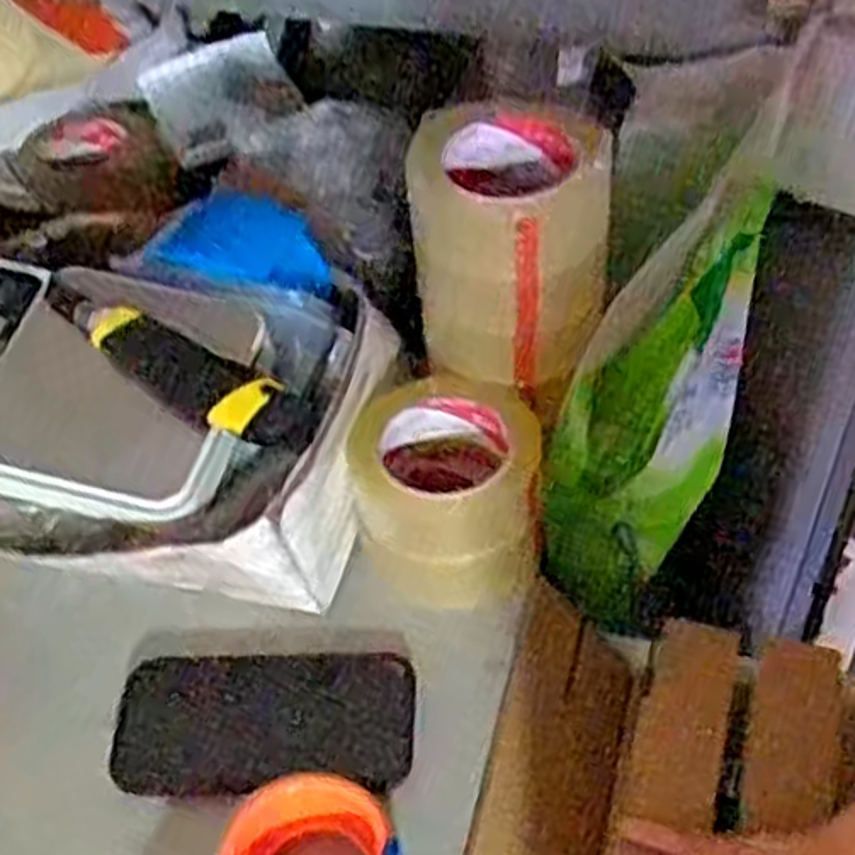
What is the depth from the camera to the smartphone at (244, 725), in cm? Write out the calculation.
Edges: (114, 729), (414, 722)
True size across the line of sight ≈ 16.9 cm
Size in the image = √((414 − 114)² + (729 − 722)²) = 300 px
Focal length ≈ 1120 px
Distance from the camera = focal length × true size ÷ size in the image = 1120 × 16.9 ÷ 300 = 63.1 cm
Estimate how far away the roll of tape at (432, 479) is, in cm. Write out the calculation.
Edges: (448, 375), (448, 609)
True size across the line of sight ≈ 14.0 cm
Size in the image = 609 − 375 = 234 px
Distance from the camera = focal length × true size ÷ size in the image = 1120 × 14.0 ÷ 234 = 67.0 cm
